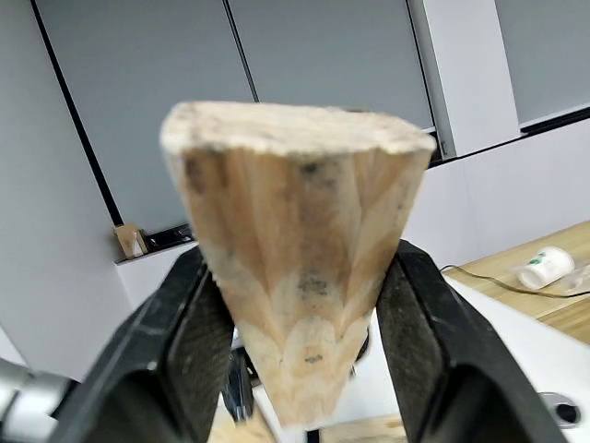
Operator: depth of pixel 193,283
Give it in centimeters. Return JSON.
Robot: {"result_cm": 6.1}
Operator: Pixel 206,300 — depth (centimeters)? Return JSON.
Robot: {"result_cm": 6.3}
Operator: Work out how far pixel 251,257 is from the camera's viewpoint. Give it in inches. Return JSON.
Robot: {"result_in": 2.3}
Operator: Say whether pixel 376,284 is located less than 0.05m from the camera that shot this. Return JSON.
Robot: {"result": false}
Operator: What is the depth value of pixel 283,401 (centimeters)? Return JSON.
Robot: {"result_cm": 10.9}
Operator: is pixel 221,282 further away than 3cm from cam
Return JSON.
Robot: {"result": true}
